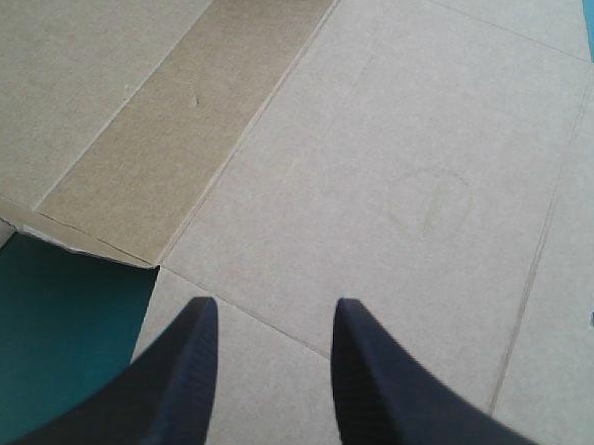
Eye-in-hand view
Give me the side offset to the board at column 351, row 135, measured from the fingertips.

Right by 5.2 centimeters.

